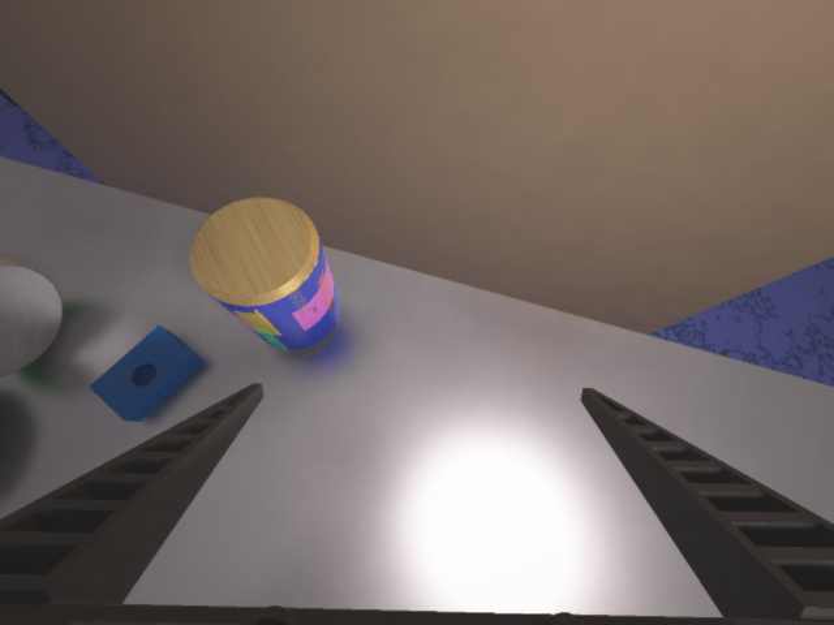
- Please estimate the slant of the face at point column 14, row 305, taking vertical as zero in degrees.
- 0 deg
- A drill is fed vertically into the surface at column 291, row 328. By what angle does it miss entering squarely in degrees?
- 90 deg
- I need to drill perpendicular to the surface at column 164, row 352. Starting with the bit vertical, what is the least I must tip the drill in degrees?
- 0 deg
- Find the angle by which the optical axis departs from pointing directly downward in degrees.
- 21 deg
